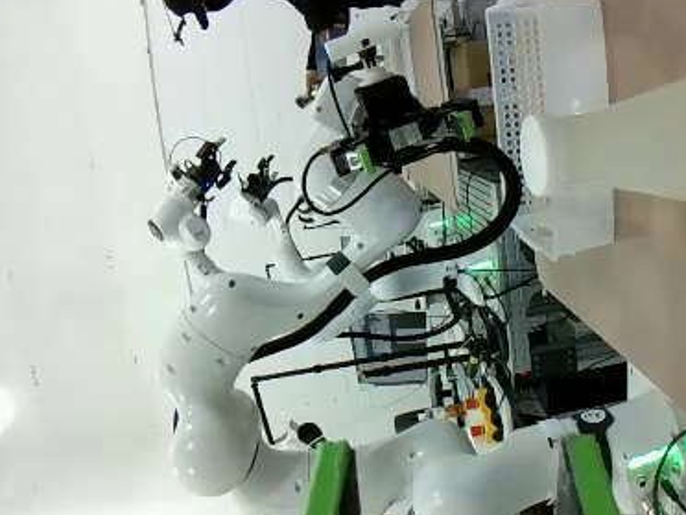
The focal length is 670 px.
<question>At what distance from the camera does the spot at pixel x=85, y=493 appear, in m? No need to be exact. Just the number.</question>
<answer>4.6</answer>
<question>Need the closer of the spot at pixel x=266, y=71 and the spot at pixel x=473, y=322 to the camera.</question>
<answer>spot at pixel x=473, y=322</answer>
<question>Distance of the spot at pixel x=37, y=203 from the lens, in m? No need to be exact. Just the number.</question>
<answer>4.5</answer>
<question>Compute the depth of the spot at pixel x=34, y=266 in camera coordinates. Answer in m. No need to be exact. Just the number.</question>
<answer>4.7</answer>
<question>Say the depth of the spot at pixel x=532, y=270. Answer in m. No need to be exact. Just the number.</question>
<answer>1.9</answer>
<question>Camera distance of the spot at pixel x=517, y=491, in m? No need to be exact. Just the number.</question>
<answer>0.8</answer>
